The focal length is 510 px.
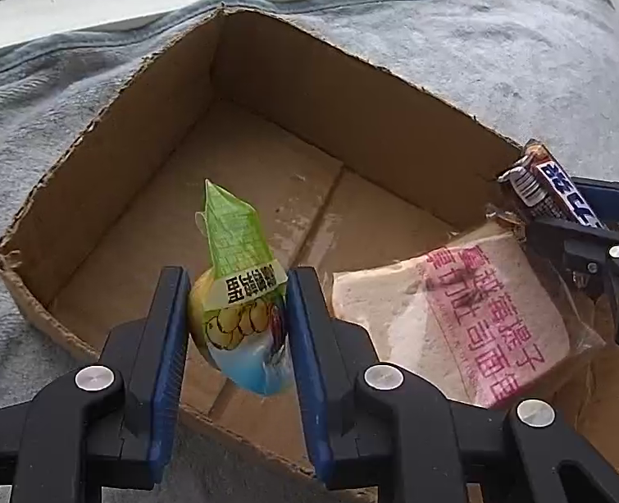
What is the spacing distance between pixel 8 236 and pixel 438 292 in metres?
0.16

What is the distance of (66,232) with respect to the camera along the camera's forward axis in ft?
0.57

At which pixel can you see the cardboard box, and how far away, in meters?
(116, 172), 0.192 meters

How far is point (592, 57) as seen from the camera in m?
0.45

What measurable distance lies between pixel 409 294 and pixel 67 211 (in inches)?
5.34

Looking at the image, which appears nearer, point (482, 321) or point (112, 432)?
point (112, 432)

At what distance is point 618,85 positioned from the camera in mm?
436

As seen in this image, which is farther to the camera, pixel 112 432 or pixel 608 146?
pixel 608 146

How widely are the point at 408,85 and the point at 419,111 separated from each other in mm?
14

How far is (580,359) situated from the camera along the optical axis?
0.21 m

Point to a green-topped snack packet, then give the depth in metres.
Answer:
[236, 305], 0.110 metres

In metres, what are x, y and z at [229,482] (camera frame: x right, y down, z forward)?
(-0.028, 0.093, 0.184)

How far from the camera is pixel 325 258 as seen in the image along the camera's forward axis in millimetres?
238

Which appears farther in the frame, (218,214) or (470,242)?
(470,242)

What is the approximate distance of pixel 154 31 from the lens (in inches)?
10.36

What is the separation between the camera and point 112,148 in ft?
0.59

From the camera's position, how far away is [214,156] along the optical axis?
24.3 cm

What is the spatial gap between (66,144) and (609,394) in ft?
0.96

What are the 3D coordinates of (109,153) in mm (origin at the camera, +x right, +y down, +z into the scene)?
(-77, -37, 181)
